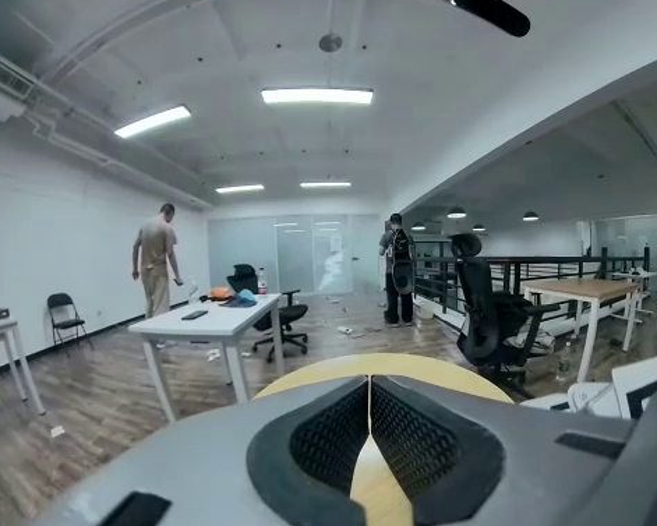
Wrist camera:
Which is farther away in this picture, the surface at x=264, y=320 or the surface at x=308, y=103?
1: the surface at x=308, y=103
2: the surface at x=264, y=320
1
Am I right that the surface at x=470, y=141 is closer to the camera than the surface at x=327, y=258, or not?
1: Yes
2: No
1
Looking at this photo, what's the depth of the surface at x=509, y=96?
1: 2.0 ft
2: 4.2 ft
2
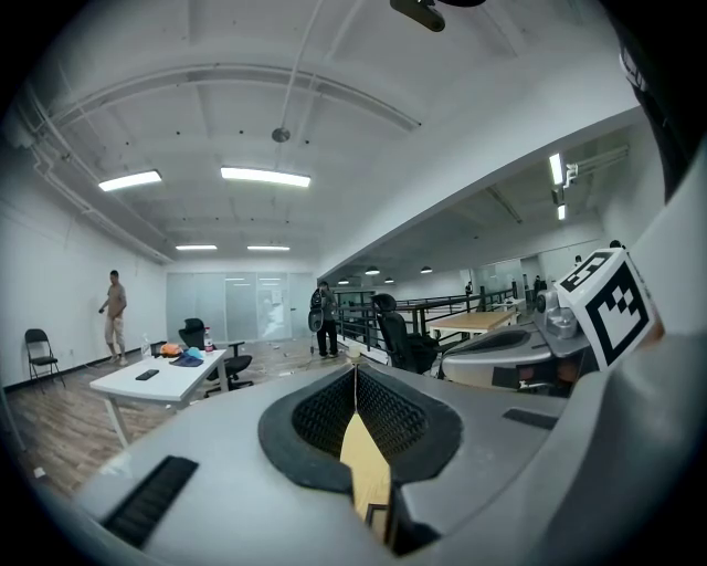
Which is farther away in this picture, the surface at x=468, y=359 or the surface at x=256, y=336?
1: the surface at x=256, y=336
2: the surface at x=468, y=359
1
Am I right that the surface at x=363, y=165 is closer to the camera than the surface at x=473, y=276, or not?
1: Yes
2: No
1
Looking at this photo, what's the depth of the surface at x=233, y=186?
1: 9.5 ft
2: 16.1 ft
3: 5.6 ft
1
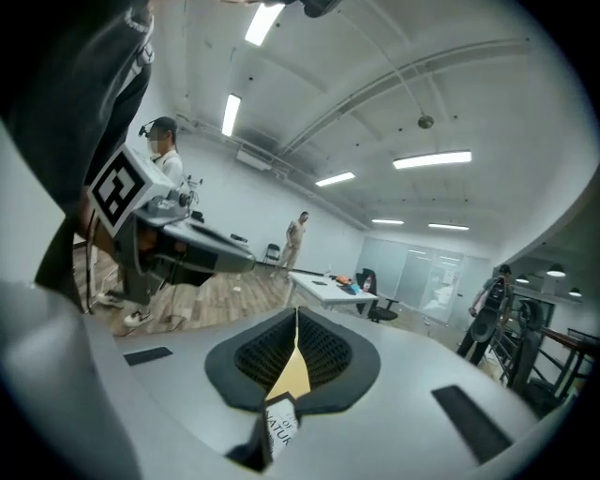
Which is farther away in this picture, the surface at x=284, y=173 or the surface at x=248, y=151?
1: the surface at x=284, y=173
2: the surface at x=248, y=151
1
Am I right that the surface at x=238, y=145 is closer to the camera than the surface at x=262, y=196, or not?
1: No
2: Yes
2
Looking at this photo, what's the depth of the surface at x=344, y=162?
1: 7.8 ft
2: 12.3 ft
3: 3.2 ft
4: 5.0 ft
2
